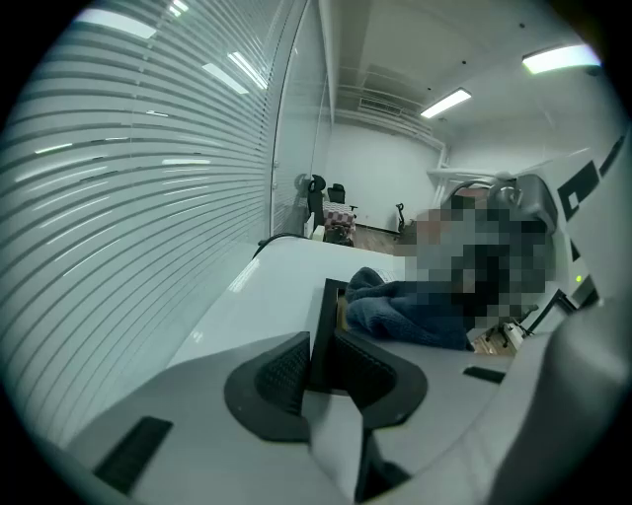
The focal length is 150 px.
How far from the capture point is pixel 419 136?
246.1cm

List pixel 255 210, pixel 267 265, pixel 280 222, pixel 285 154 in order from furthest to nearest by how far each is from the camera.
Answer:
pixel 280 222 → pixel 285 154 → pixel 255 210 → pixel 267 265

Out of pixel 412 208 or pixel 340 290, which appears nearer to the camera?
pixel 340 290

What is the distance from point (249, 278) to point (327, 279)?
9.9 centimetres

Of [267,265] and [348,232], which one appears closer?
[267,265]

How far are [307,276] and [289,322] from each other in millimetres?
77

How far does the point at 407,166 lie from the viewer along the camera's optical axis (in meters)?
2.941

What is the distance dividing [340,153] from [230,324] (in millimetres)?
3834

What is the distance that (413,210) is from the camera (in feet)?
10.974

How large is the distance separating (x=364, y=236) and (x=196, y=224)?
3401mm

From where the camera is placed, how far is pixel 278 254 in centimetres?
24.1

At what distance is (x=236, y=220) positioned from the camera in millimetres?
461

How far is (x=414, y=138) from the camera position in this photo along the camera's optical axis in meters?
2.621

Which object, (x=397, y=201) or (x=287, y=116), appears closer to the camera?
(x=287, y=116)

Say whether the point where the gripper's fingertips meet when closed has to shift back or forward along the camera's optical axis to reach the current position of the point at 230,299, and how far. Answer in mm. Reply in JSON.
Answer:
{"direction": "forward", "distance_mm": 34}

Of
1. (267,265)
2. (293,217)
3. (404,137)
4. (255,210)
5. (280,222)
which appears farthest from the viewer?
(404,137)

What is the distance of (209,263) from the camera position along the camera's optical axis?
36.0 cm

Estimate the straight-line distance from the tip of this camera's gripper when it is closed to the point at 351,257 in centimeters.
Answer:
17.4

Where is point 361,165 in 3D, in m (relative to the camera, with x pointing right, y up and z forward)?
(1.018, 2.081, 3.104)

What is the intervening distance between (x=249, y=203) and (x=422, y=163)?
4122mm

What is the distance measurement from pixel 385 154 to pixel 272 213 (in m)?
3.551

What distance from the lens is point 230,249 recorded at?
17.90 inches

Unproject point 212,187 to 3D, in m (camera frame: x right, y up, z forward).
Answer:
(-0.271, 0.171, 0.318)

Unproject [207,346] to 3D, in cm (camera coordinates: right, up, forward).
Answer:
(-9.3, -7.8, 9.6)

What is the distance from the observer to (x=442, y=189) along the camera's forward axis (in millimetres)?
2782

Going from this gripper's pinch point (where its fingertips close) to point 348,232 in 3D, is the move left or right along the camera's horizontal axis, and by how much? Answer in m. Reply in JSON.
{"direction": "right", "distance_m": 0.403}

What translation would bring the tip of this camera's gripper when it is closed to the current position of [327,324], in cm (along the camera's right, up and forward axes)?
(0.0, -0.7, 1.1)
